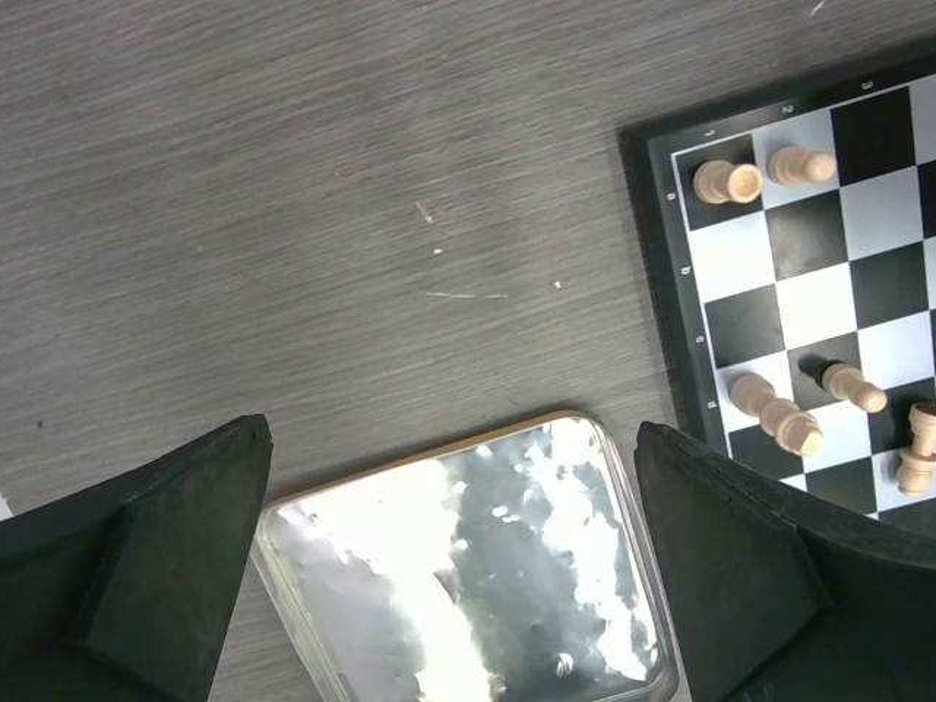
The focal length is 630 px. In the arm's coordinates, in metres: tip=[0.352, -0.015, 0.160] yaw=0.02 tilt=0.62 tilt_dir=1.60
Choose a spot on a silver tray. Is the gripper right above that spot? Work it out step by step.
Silver tray: at (459, 576)
Going straight down, the gripper lands at: (454, 314)
Gap right in the image ≈ 0.003 m
Gap up in the image ≈ -0.139 m
Image right, in the arm's axes = (cos(yaw), sin(yaw)) = (cos(0.02), sin(0.02)) = (1.000, 0.020)
Image up, in the arm's axes = (-sin(yaw), cos(yaw)) = (-0.020, 1.000)
Move = gap right × image right + gap up × image up = 0.003 × (1.000, 0.020) + (-0.139) × (-0.020, 1.000) = (0.006, -0.139) m
Target = tip + move = (0.352, -0.015) + (0.006, -0.139) = (0.358, -0.154) m
Length of the move = √(0.006² + (-0.139)²) = 0.139 m
Lined up (within 0.02 m)? 0.139 ≥ 0.02, so no
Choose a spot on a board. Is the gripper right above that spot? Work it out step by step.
Board: at (882, 269)
Going straight down, the gripper lands at: (454, 314)
Gap right in the image ≈ 0.183 m
Gap up in the image ≈ 0.024 m
Image right, in the arm's axes = (cos(yaw), sin(yaw)) = (cos(0.02), sin(0.02)) = (1.000, 0.020)
Image up, in the arm's axes = (-sin(yaw), cos(yaw)) = (-0.020, 1.000)
Move = gap right × image right + gap up × image up = 0.183 × (1.000, 0.020) + 0.024 × (-0.020, 1.000) = (0.183, 0.028) m
Target = tip + move = (0.352, -0.015) + (0.183, 0.028) = (0.535, 0.013) m
Length of the move = √(0.183² + 0.028²) = 0.185 m
Lined up (within 0.02 m)? 0.185 ≥ 0.02, so no
